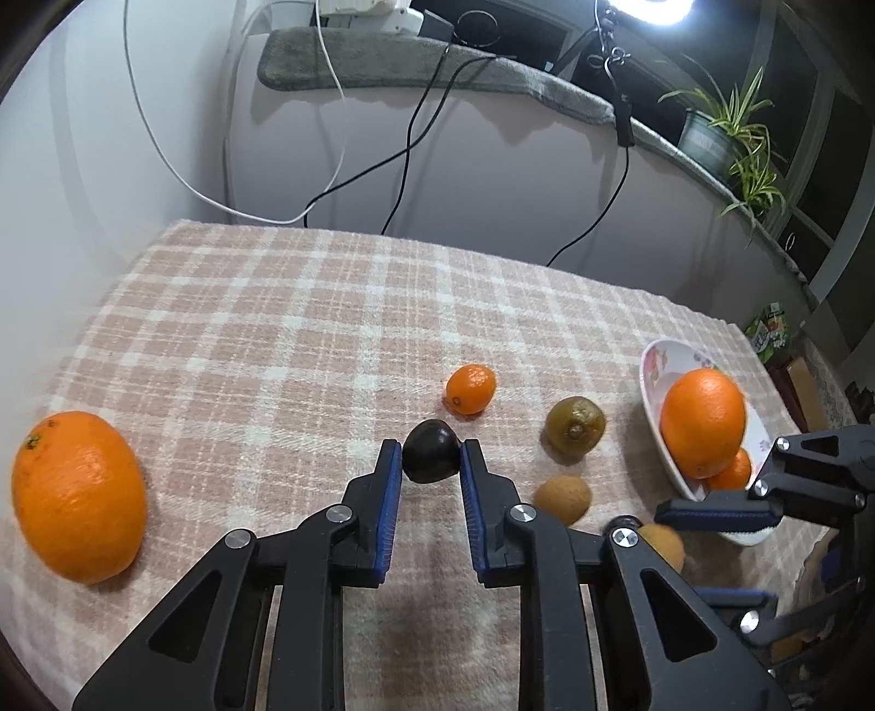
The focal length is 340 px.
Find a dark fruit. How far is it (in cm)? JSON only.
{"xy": [430, 458], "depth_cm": 11.8}
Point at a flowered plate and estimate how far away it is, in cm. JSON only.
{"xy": [653, 372], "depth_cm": 20.6}
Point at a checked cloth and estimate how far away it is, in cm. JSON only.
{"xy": [273, 339], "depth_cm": 17.6}
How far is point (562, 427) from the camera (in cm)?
15.9
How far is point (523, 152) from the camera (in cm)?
35.5
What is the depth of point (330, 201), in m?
0.39
